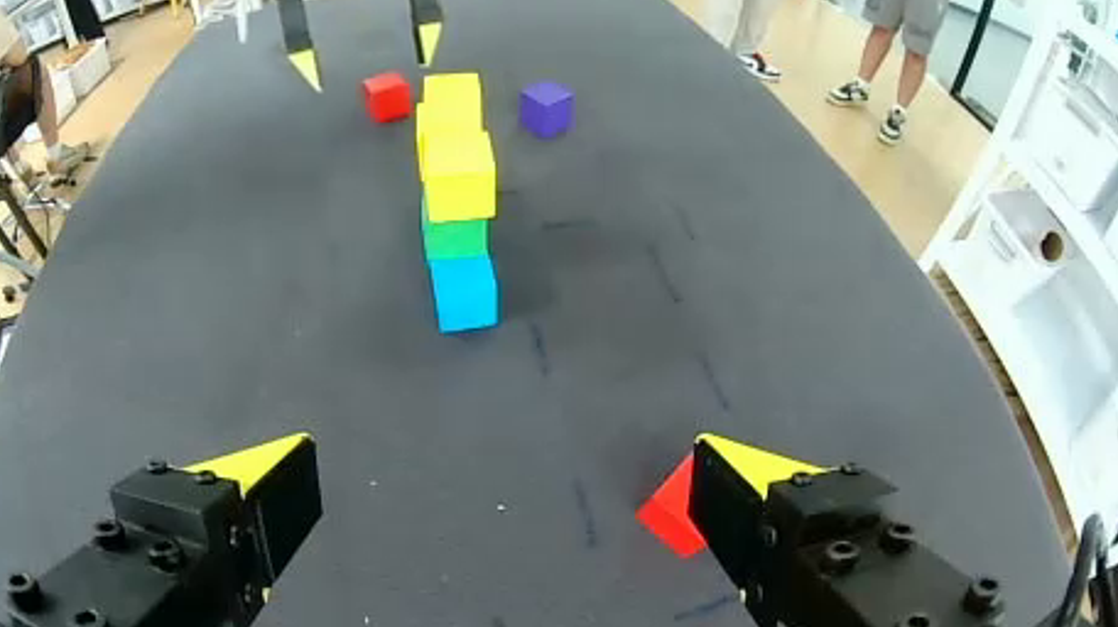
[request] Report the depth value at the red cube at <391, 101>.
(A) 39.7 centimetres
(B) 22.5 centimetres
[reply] (A) 39.7 centimetres
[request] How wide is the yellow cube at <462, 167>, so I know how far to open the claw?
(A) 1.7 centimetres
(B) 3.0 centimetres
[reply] (B) 3.0 centimetres
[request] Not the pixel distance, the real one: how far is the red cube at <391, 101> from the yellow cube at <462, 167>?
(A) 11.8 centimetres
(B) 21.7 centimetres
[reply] (B) 21.7 centimetres
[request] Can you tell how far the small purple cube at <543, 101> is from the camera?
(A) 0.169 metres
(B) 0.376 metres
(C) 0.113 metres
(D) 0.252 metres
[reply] (B) 0.376 metres
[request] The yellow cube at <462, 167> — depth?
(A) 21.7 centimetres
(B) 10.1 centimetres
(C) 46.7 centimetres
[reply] (A) 21.7 centimetres
